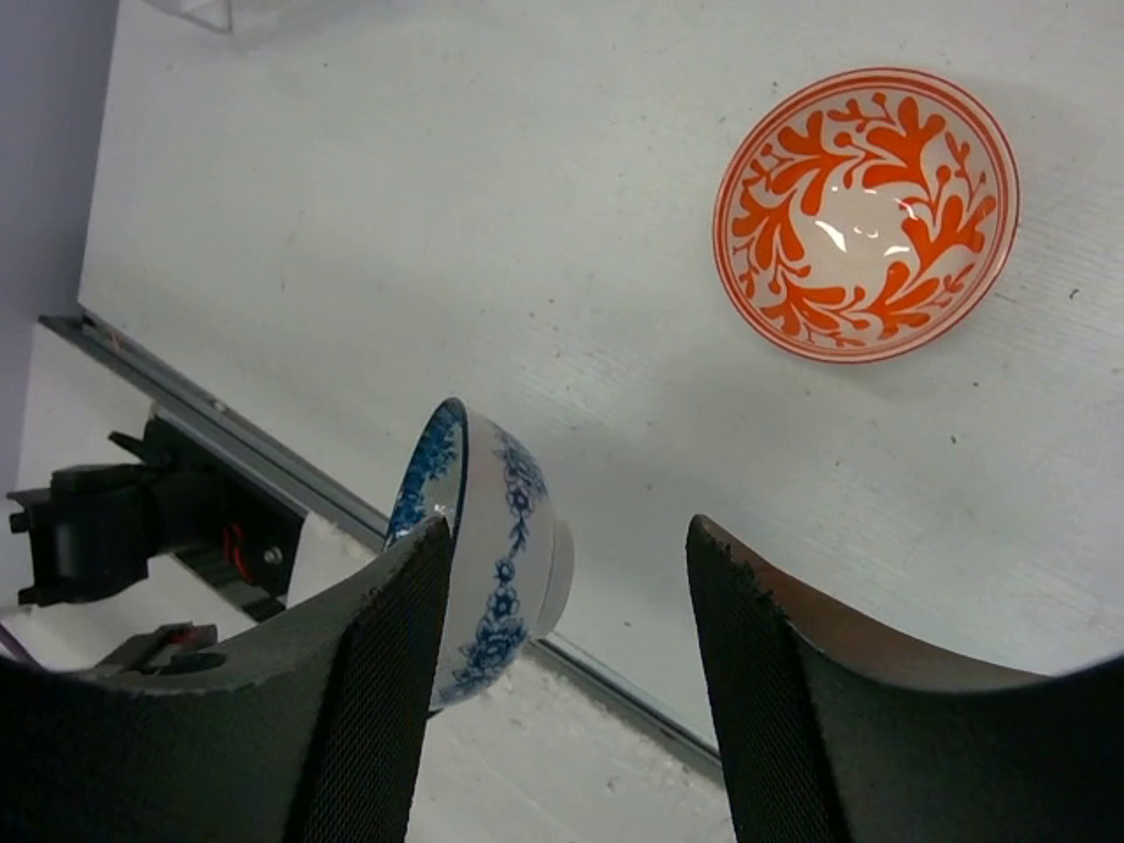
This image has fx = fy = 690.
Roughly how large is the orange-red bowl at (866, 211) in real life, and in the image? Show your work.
Actual size ≈ 11.2 cm
Edge pixels: (804, 90), (929, 341)
Size in the image = √((929 - 804)² + (341 - 90)²) = 280 px
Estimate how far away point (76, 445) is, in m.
0.662
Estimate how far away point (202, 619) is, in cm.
60.1
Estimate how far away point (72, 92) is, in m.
0.605
